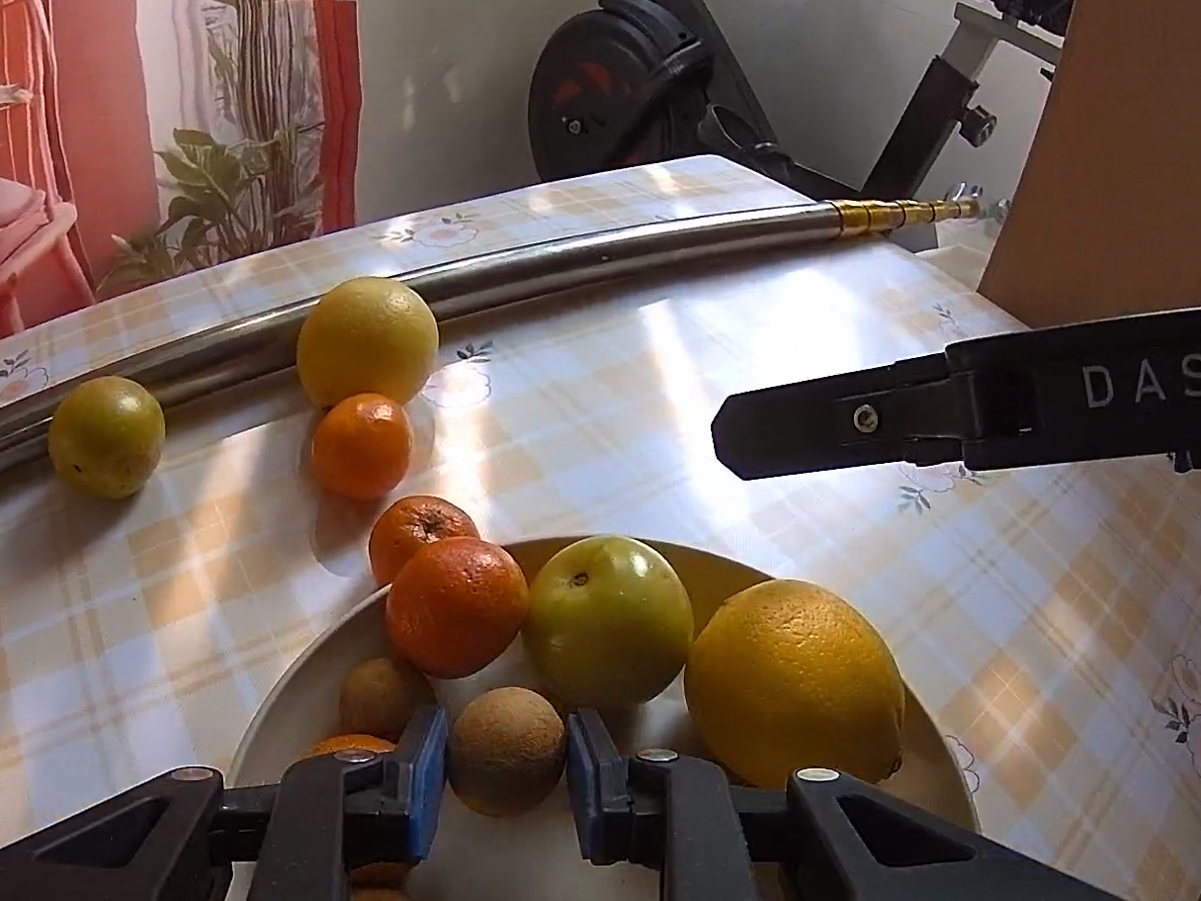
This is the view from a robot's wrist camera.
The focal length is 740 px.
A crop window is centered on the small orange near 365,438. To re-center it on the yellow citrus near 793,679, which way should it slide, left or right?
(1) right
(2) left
1
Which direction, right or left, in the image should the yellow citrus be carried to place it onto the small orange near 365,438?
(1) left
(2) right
1
